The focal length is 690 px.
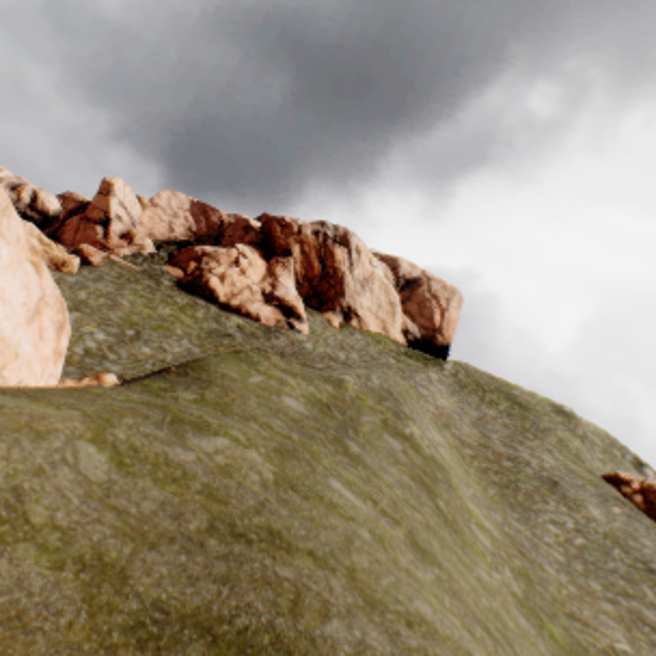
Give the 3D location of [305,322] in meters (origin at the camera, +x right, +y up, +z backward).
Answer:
(-2.22, 0.90, -63.81)

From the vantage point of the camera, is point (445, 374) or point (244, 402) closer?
point (244, 402)

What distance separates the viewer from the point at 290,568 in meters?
12.6

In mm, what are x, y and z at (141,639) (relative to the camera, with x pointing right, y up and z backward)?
(-2490, -3983, -9801)

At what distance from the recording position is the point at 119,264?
2435 inches

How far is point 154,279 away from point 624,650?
4581 cm

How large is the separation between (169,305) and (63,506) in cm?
4514

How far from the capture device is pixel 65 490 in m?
12.3

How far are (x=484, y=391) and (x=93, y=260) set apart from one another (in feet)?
126

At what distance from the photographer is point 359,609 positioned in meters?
12.0

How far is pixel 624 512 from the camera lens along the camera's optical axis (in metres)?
48.0

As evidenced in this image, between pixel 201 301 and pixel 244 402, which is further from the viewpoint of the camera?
pixel 201 301

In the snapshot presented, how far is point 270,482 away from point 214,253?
2073 inches

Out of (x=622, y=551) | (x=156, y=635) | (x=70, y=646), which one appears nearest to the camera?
(x=70, y=646)

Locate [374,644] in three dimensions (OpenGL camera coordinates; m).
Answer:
(0.63, -4.48, -11.10)

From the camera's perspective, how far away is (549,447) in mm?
61778

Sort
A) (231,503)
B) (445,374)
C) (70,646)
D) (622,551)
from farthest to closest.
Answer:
(445,374) > (622,551) > (231,503) > (70,646)

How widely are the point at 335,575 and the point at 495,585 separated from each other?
38.0 feet

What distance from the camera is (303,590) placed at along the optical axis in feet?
39.2

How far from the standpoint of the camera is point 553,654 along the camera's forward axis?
2169cm

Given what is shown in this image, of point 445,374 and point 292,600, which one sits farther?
point 445,374

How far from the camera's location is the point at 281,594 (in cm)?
1163

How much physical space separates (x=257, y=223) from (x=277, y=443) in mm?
57966
